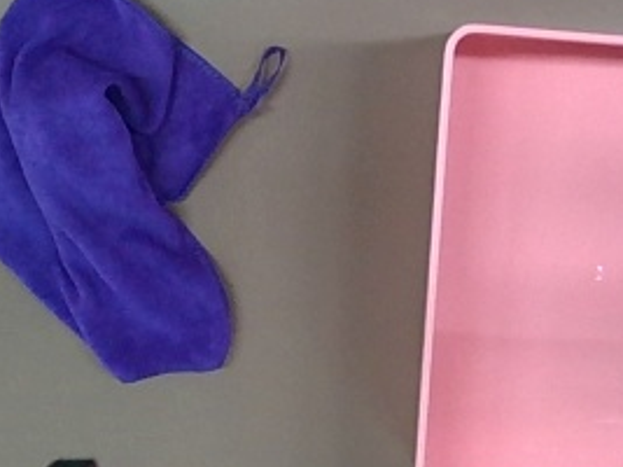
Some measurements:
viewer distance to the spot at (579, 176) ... 56.1 centimeters.
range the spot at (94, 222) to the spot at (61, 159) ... 4.6 centimeters.
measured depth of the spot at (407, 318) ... 59.5 centimeters.
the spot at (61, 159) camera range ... 54.0 centimeters.
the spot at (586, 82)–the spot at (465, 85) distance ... 7.7 centimeters.
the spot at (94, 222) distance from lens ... 56.6 centimeters.
